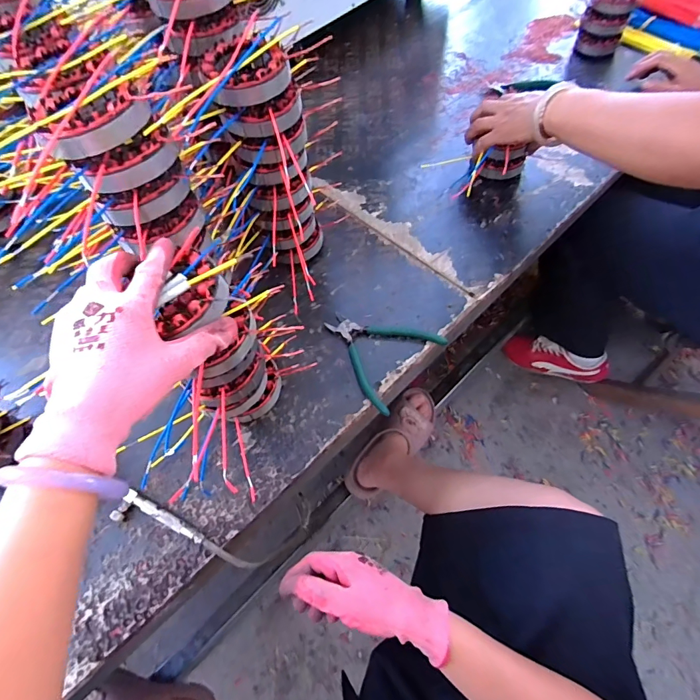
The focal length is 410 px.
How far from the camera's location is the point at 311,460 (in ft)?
1.489

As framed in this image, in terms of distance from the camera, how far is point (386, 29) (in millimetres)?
939

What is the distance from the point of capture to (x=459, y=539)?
52.2 cm

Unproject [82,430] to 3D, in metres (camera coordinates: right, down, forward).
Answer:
(-0.157, 0.047, 0.239)

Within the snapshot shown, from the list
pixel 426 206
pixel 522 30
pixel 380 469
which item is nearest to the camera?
pixel 426 206

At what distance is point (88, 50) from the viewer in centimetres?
36.8

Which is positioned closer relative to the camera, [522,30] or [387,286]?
[387,286]

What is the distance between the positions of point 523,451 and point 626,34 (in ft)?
2.952

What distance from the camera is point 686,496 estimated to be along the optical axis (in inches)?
35.76

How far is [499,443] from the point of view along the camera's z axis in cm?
99.6

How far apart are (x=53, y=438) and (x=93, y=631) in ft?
0.876

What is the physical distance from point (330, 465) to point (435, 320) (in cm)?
58.6

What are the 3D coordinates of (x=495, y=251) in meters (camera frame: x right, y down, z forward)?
(0.210, -0.143, 0.592)

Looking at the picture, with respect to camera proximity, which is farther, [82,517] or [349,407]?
[349,407]

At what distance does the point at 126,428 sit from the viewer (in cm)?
26.2

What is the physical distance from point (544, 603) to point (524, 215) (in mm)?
513

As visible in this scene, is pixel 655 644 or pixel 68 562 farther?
pixel 655 644

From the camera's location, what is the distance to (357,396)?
0.489 m

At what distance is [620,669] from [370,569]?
251mm

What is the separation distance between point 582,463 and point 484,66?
90.2 cm

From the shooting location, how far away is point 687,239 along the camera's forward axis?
68.2cm

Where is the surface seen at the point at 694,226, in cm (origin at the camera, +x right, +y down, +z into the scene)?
(56.3, -20.2, 66.9)

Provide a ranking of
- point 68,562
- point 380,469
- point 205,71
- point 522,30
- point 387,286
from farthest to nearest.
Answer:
point 522,30 > point 380,469 > point 387,286 > point 205,71 > point 68,562
